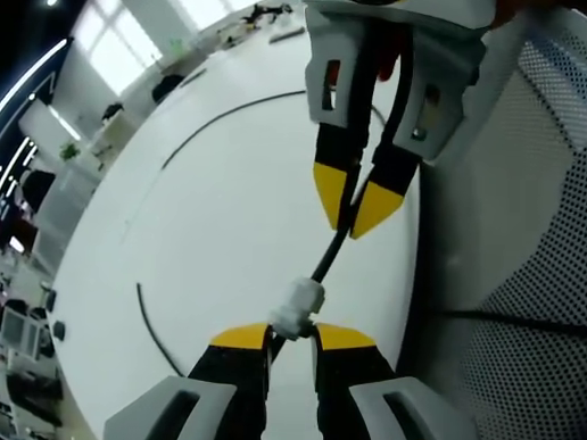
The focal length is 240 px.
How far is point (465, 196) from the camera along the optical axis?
0.199 m

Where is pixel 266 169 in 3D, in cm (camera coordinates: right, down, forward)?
(-4.1, -7.7, 36.4)

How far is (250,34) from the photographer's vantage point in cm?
115.5

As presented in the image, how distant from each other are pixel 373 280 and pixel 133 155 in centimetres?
92.1

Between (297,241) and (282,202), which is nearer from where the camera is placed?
(297,241)

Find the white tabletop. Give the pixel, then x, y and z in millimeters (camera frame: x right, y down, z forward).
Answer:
[207,226], at (-131, 11, 351)

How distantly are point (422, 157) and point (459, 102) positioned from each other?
31mm

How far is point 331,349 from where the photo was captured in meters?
0.083

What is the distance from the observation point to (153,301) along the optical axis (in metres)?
0.318

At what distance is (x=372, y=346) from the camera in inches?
3.28

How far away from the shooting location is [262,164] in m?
0.377

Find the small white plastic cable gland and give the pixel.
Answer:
[296, 302]

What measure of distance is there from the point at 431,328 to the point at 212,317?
240 millimetres

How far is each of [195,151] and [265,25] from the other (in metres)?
1.143

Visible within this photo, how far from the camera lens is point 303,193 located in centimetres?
31.0

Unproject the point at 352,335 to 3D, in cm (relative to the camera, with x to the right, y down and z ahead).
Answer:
(2.5, 4.9, 9.2)

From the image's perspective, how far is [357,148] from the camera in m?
0.119

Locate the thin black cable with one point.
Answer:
(330, 256)

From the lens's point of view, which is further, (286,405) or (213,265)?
(213,265)

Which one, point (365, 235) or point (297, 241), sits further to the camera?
point (297, 241)
